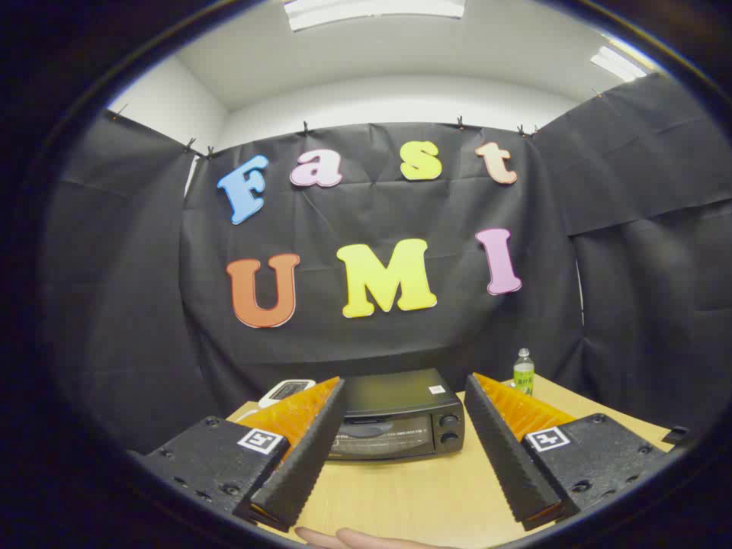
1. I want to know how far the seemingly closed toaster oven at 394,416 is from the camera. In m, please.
0.38 m.
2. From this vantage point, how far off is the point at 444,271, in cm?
95 cm.
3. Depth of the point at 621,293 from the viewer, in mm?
616 mm.
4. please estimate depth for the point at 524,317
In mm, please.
885 mm.
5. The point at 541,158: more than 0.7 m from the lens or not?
Yes.
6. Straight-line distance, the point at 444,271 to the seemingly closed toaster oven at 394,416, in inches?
28 in.
